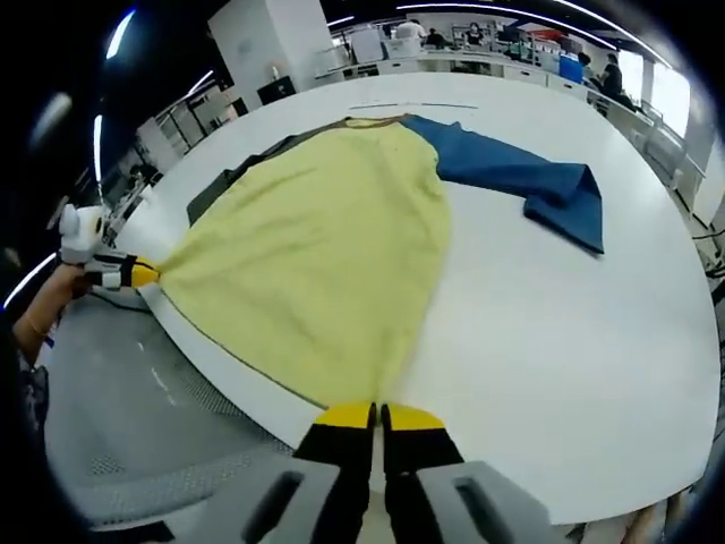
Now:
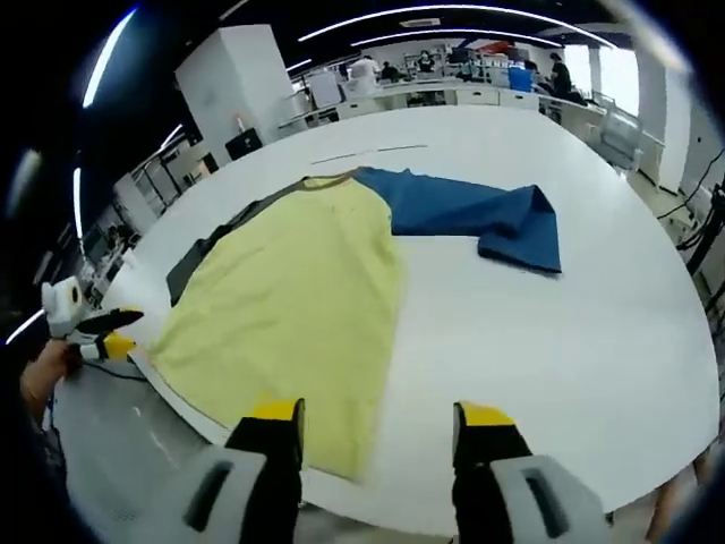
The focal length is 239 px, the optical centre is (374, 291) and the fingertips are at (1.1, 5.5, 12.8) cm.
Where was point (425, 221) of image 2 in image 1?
[472, 172]
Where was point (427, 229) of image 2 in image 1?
[474, 180]
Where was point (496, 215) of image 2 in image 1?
[545, 182]
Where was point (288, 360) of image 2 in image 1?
[315, 289]
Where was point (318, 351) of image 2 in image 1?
[351, 282]
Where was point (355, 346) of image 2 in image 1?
[392, 280]
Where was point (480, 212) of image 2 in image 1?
[529, 175]
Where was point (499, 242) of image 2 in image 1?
[546, 208]
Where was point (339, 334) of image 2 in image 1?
[375, 266]
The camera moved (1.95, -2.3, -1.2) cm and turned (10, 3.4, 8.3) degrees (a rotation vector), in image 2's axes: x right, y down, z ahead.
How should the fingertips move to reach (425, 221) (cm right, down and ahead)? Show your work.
In image 1: (472, 172)
Lens distortion: too large to triangulate
Estimated depth ≈ 25.4 cm
Right of the camera ≈ 5.7 cm
Down from the camera ≈ -7.8 cm
From the fingertips = (right, down, depth) - fingertips = (5.7, -7.8, 25.4) - (1.1, 5.5, 12.8) = (4.6, -13.3, 12.6) cm
Between the fingers? no
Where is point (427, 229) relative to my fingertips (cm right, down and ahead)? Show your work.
In image 1: (474, 180)
Lens distortion: too large to triangulate
Estimated depth ≈ 25.1 cm
Right of the camera ≈ 5.9 cm
Down from the camera ≈ -6.8 cm
From the fingertips = (right, down, depth) - fingertips = (5.9, -6.8, 25.1) - (1.1, 5.5, 12.8) = (4.8, -12.3, 12.3) cm
Between the fingers? no
